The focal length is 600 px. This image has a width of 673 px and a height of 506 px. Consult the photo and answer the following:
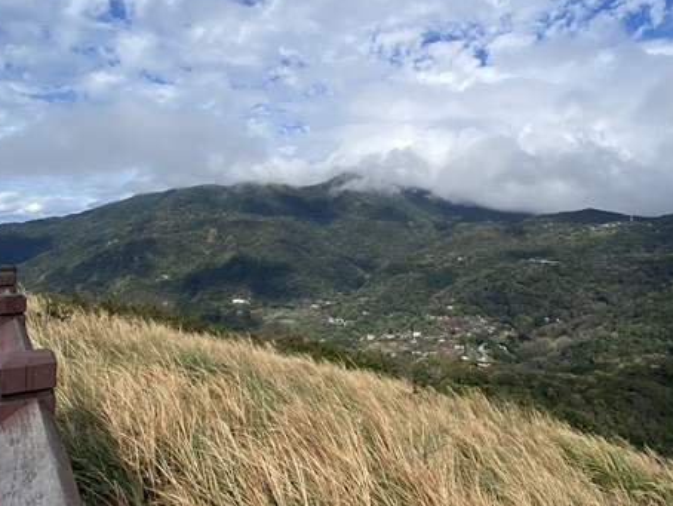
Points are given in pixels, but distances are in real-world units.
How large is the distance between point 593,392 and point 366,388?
22.0 metres

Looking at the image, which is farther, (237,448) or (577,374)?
(577,374)

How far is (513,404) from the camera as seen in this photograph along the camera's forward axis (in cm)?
827

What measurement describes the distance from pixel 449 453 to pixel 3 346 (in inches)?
115

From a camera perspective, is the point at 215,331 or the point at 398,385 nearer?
the point at 398,385

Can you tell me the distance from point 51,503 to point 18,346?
3.33ft

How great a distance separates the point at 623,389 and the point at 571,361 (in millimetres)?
29361

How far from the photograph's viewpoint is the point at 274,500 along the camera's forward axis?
3.05 meters

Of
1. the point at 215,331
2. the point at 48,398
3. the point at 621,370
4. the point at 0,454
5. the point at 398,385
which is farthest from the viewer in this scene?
the point at 621,370

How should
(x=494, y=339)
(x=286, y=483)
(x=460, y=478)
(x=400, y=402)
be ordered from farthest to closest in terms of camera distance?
(x=494, y=339), (x=400, y=402), (x=460, y=478), (x=286, y=483)

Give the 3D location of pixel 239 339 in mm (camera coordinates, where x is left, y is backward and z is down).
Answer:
(1881, -11957, 1610)

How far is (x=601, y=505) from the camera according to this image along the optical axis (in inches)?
144

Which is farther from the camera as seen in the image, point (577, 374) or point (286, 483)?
point (577, 374)

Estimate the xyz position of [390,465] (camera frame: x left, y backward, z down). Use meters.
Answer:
(-0.32, -3.68, 1.21)

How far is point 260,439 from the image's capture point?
3853mm

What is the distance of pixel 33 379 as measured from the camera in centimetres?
166

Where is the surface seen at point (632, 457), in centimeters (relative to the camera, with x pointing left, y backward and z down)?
(-258, -549, 174)

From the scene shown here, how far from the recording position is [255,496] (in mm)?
3023

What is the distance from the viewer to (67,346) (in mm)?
6370

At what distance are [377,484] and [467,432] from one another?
1.89 meters

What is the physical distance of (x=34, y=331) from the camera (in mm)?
6995

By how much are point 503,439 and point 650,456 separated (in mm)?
1891

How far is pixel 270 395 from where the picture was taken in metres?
5.13
